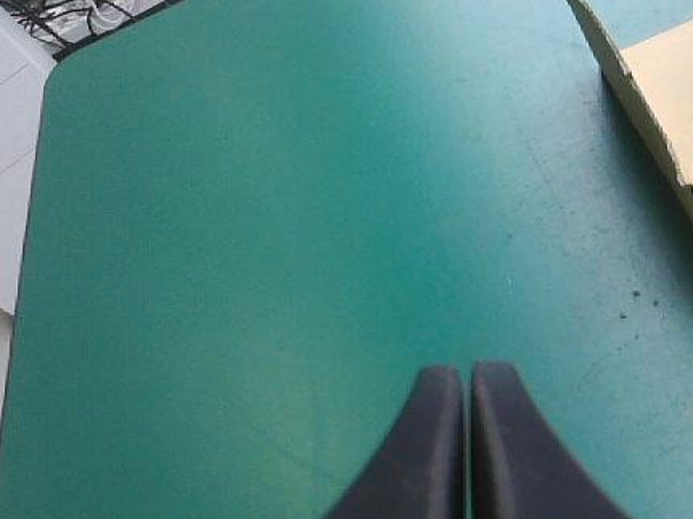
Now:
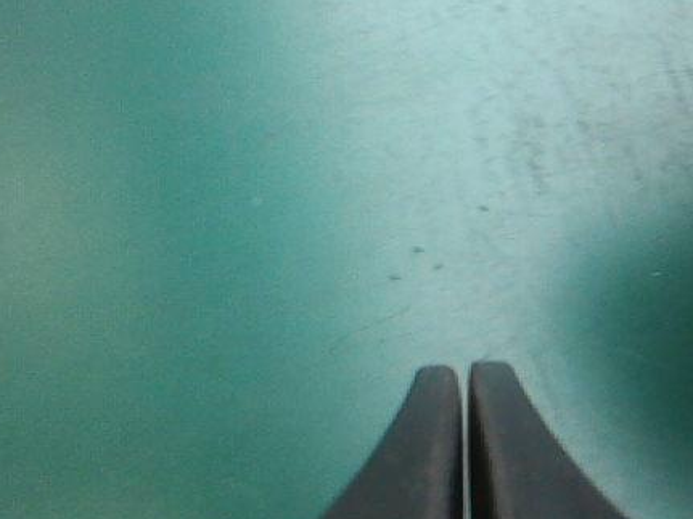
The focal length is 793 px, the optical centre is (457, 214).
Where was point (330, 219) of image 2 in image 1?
[561, 284]
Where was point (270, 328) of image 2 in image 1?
[530, 368]
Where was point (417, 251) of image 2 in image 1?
[632, 296]
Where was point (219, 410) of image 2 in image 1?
hidden
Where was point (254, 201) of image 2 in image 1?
[503, 282]
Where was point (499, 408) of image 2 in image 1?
on the gripper
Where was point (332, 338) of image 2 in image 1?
[577, 369]
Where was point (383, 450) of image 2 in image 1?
on the gripper
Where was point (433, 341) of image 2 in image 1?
[657, 360]
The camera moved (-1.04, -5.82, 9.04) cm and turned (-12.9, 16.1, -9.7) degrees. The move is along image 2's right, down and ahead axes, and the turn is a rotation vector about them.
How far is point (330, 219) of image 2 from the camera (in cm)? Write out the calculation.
Same point in image 1: (561, 284)
Lens distortion: small
Without the rotation = (561, 284) rotated by (12.9, -16.1, 9.7) degrees = (339, 102)
Shift in y = 102 - 219 = -117 px
Pixels from centre = 102 - 214 = -112 px
Depth = (focal length * move down - pixels from centre * move ahead) / shift = (793 * (-5.82) - (-112) * 9.04) / (-117) = (-4615.26 - (-1012.48)) / (-117) = -3602.78 / (-117) = 30.8 cm
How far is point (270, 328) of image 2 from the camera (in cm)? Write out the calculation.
Same point in image 1: (530, 368)
Lens distortion: small
Without the rotation = (530, 368) rotated by (12.9, -16.1, 9.7) degrees = (294, 179)
Shift in y = 179 - 328 = -149 px
Pixels from centre = 179 - 214 = -35 px
Depth = (focal length * move down - pixels from centre * move ahead) / shift = (793 * (-5.82) - (-35) * 9.04) / (-149) = (-4615.26 - (-316.4)) / (-149) = -4298.86 / (-149) = 28.9 cm
